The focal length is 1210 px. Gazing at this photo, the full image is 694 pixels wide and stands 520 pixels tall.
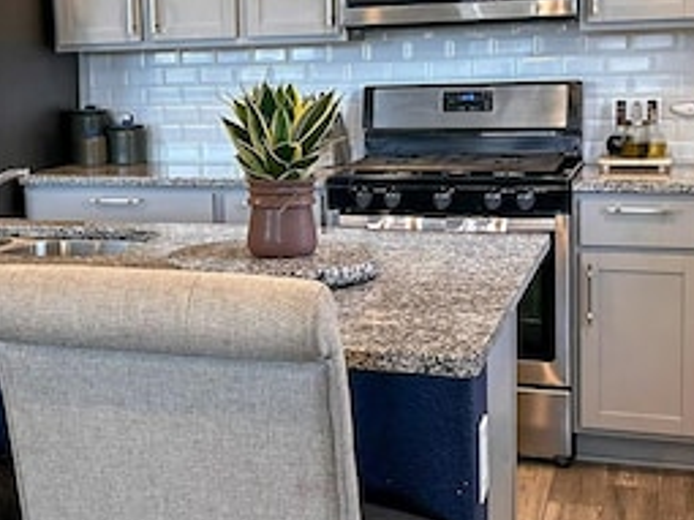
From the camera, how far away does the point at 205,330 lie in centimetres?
129

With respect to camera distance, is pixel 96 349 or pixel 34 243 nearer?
pixel 96 349

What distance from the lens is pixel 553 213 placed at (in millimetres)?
3752

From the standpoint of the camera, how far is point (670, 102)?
4.27m

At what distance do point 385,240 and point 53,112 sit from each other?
2.42m

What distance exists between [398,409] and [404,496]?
5.2 inches

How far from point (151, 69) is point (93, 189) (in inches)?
29.5

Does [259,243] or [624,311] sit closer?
[259,243]

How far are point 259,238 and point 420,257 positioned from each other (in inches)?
12.3

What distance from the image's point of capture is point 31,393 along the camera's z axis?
1.41 m

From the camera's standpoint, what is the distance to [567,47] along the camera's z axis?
14.1 ft

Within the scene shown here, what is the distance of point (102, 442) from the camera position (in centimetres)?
141

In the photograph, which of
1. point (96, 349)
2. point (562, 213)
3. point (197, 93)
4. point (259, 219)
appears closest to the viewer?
point (96, 349)

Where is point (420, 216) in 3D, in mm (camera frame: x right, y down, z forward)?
(223, -138, 3835)

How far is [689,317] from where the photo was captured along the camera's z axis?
378 cm

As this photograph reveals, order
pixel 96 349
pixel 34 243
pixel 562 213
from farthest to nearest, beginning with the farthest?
pixel 562 213
pixel 34 243
pixel 96 349

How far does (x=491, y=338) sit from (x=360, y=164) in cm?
254

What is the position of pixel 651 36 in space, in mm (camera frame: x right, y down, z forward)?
(1019, -760, 4238)

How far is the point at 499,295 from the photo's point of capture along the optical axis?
194cm

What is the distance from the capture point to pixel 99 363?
137 cm

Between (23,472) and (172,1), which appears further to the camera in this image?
(172,1)

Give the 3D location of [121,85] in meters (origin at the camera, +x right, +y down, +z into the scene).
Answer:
(-0.90, -0.70, 4.76)

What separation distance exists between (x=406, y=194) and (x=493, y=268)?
5.49ft
